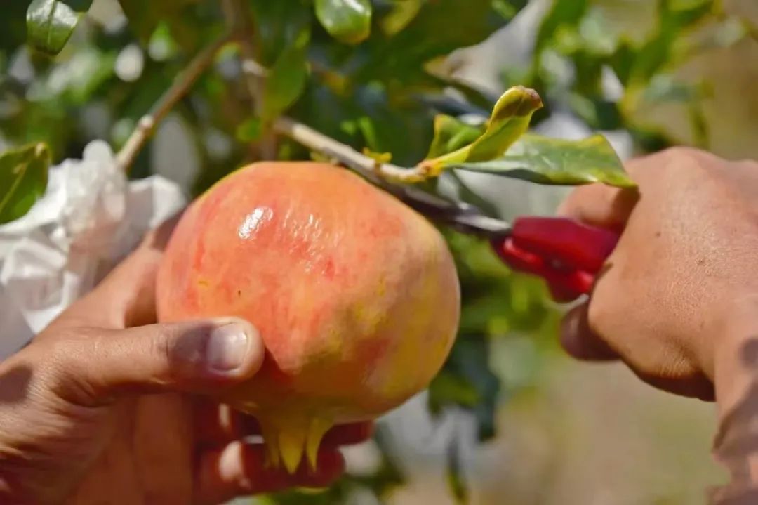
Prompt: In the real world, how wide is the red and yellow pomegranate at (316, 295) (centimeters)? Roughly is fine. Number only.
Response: 9

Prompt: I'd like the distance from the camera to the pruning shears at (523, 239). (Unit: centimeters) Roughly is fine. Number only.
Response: 43

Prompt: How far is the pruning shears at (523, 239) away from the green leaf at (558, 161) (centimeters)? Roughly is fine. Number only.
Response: 4

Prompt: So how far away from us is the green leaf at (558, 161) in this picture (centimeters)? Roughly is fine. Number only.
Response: 40

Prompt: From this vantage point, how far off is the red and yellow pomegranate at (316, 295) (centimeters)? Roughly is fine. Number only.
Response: 37

